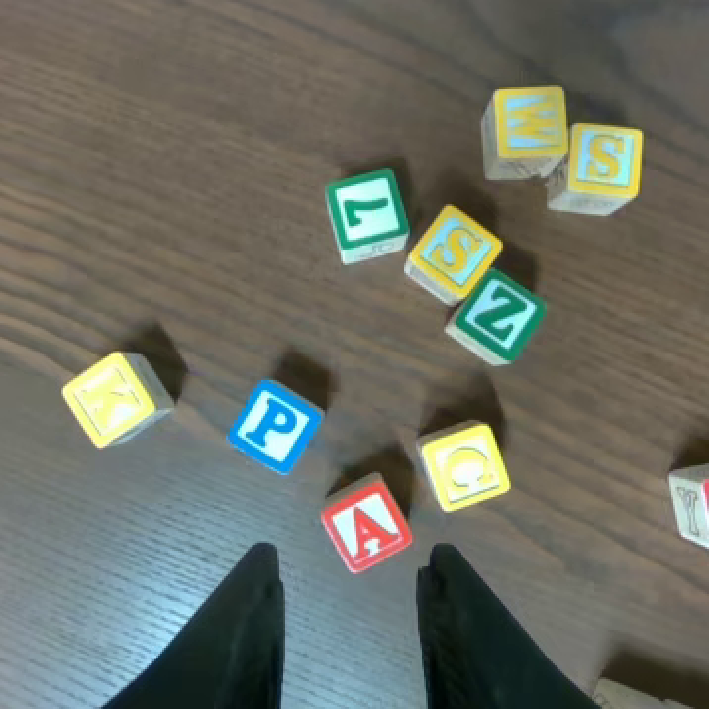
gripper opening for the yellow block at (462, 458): 3 cm
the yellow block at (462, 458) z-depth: 27 cm
